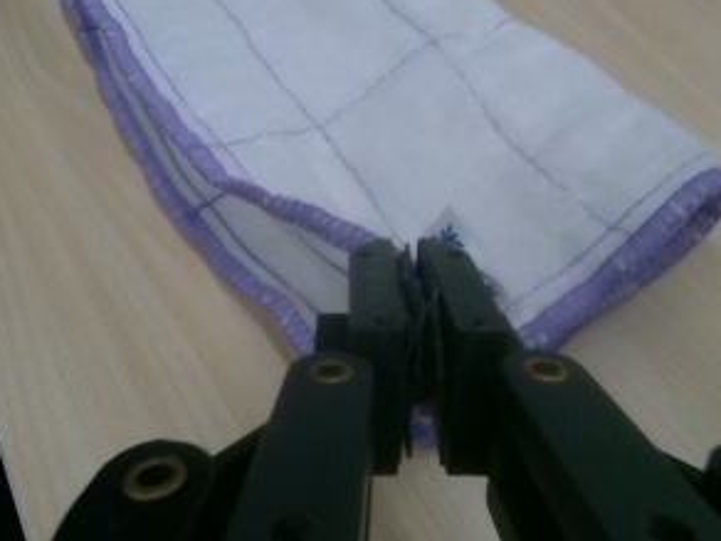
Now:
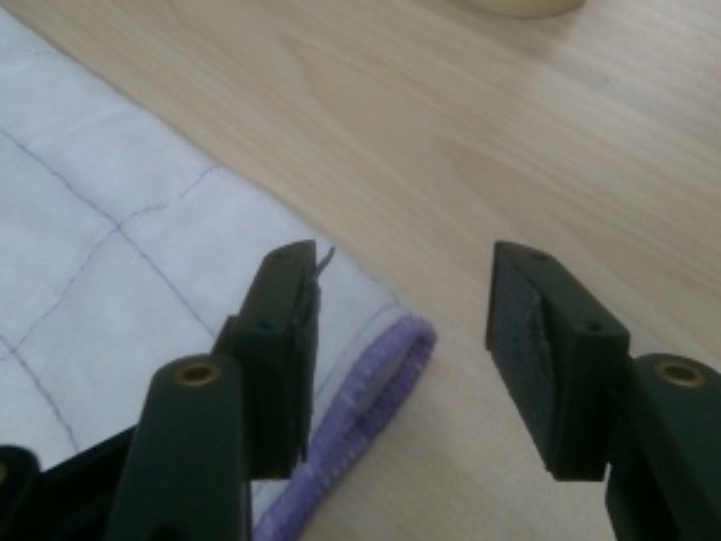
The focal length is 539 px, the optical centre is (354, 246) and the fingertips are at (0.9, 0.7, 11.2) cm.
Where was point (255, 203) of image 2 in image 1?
[559, 51]
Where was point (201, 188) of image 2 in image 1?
[506, 30]
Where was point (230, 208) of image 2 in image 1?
[536, 50]
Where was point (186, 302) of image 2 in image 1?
[491, 117]
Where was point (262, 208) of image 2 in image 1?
[567, 56]
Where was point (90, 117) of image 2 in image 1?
out of view
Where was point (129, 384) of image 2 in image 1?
[432, 170]
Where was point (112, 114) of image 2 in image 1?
out of view
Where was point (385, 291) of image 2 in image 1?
[697, 139]
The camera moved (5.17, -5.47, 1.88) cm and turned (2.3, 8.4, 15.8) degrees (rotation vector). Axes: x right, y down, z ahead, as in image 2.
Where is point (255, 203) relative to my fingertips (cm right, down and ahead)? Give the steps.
Match in image 1: (559, 51)
Lens distortion: small
With the camera's turn undone = (559, 51) rotated by (-2.3, -8.4, -15.8) degrees = (418, 46)
Disparity in x = 418 - 255 = 163 px
Pixels from centre = 418 - 354 = 64 px
Depth = (focal length * move right - pixels from centre * move ahead) / disparity = (539 * 5.17 - 64 * 1.88) / 163 = (2786.63 - 120.32) / 163 = 2666.31 / 163 = 16.4 cm
Right of the camera = (x - centre x) * depth / focal length = (255 - 354) * 16.4 / 539 = -3.0 cm
Down from the camera = (y - centre y) * depth / focal length = (203 - 246) * 16.4 / 539 = -1.3 cm
From the fingertips = (right, down, depth) - fingertips = (-3.0, -1.3, 16.4) - (0.9, 0.7, 11.2) = (-3.9, -2.0, 5.2) cm
Between the fingers? no
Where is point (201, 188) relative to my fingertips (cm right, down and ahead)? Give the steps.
Match in image 1: (506, 30)
Lens distortion: small
With the camera's turn undone = (506, 30) rotated by (-2.3, -8.4, -15.8) degrees = (364, 38)
Disparity in x = 364 - 201 = 163 px
Pixels from centre = 364 - 354 = 10 px
Depth = (focal length * move right - pixels from centre * move ahead) / disparity = (539 * 5.17 - 10 * 1.88) / 163 = (2786.63 - 18.8) / 163 = 2767.83 / 163 = 17.0 cm
Right of the camera = (x - centre x) * depth / focal length = (201 - 354) * 17.0 / 539 = -4.8 cm
Down from the camera = (y - centre y) * depth / focal length = (188 - 246) * 17.0 / 539 = -1.8 cm
From the fingertips = (right, down, depth) - fingertips = (-4.8, -1.8, 17.0) - (0.9, 0.7, 11.2) = (-5.7, -2.5, 5.8) cm
Between the fingers? no
